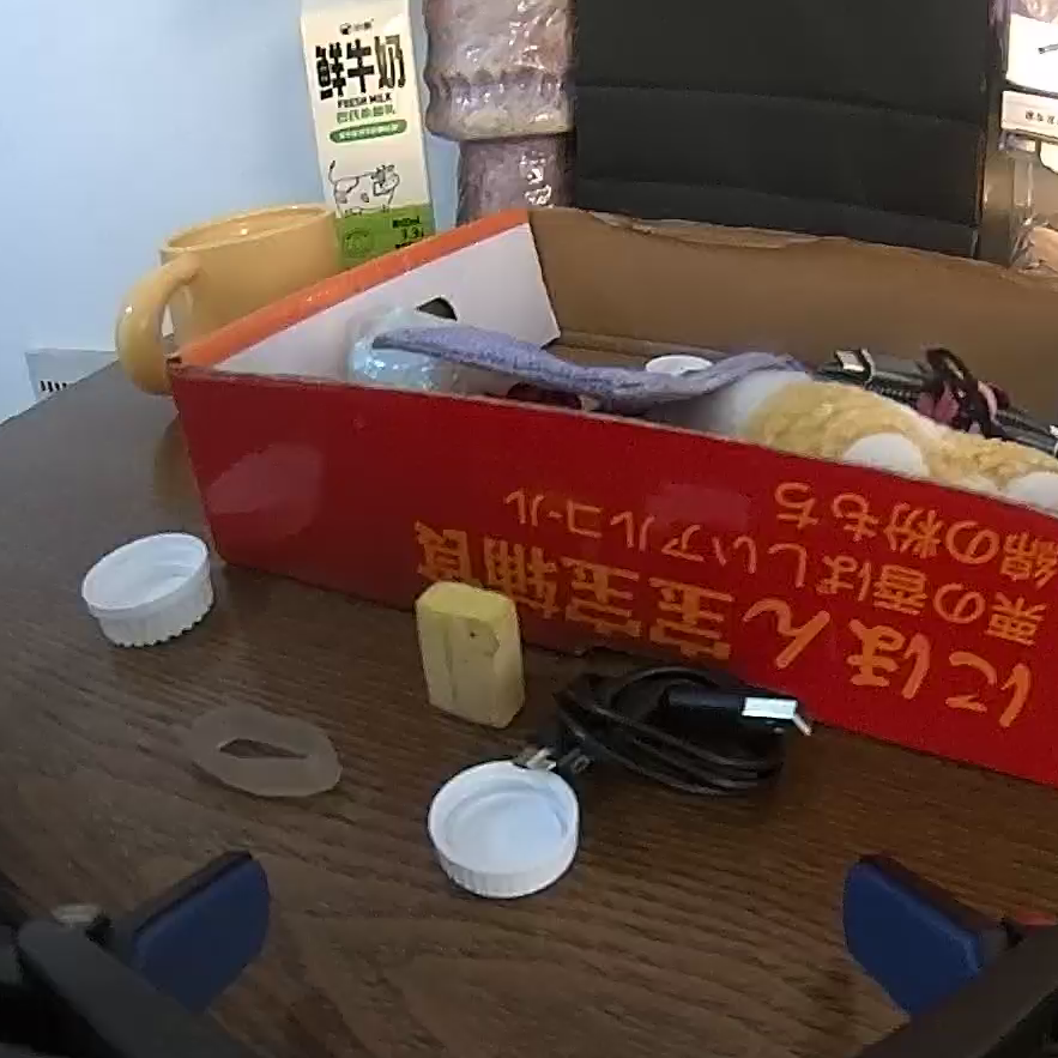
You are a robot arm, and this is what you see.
What is the distance between the dark wooden desk seen at (796, 937) and the small yellow block seen at (467, 651), measured point to point? Answer: 0.096 m
Estimate the true distance between the yellow plush toy seen at (880, 440) and the white bottle cap seen at (503, 823). Answer: 0.119 m
Estimate, in the real 3D scene, the distance from the purple cloth seen at (543, 369) to the red cardboard box seen at (796, 612). Answer: 0.090 m
Looking at the white bottle cap seen at (503, 823), how wide is it? Answer: 0.030 m
What depth would a depth sensor at the camera report for the dark wooden desk seen at (796, 937)? Answer: 0.162 m
